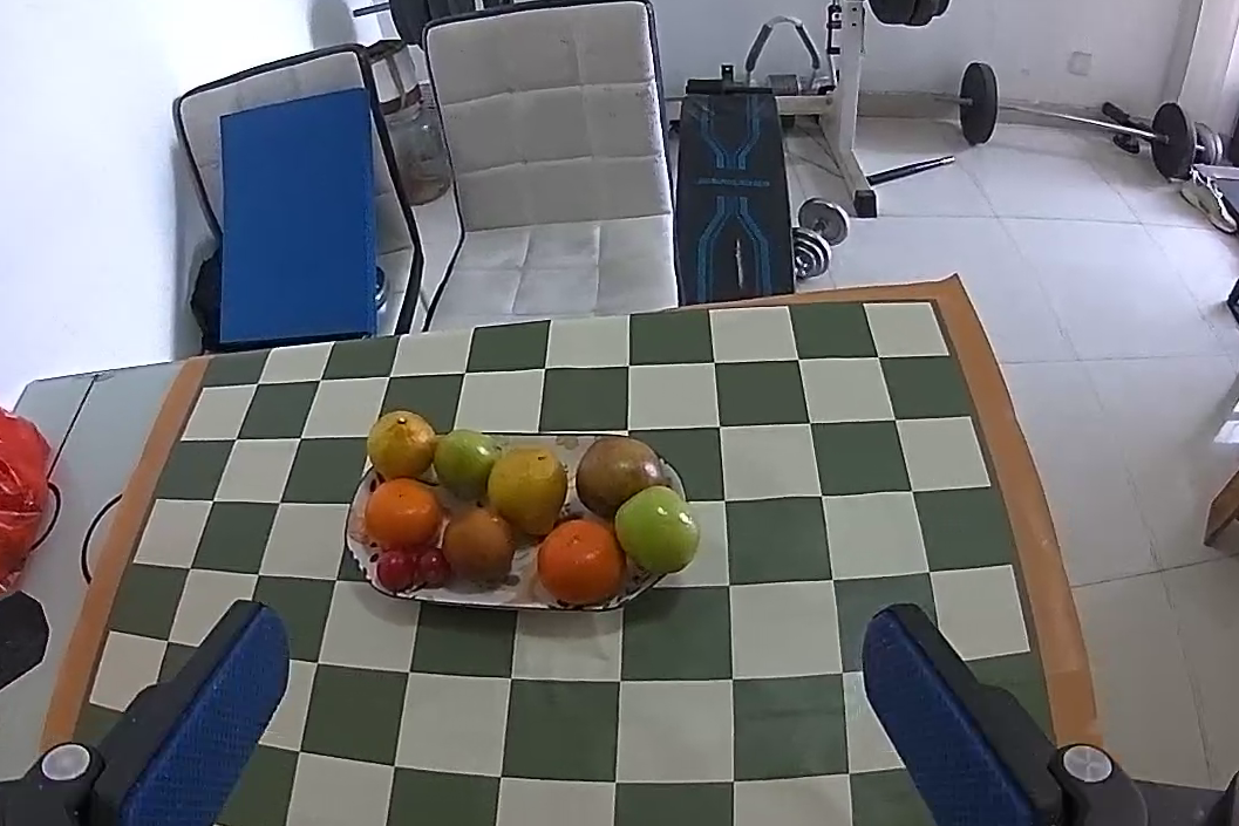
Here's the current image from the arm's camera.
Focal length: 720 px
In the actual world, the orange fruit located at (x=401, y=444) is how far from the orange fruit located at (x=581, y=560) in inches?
6.9 in
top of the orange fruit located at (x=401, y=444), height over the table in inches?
3.1 in
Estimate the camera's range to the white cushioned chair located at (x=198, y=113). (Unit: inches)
45.2 in
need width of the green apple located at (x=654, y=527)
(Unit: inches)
2.1 in
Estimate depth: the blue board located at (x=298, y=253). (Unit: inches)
45.4 in
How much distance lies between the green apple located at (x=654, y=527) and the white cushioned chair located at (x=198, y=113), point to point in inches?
46.8 in
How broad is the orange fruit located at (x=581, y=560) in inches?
2.4 in
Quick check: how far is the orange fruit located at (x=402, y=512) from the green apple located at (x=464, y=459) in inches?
2.5 in
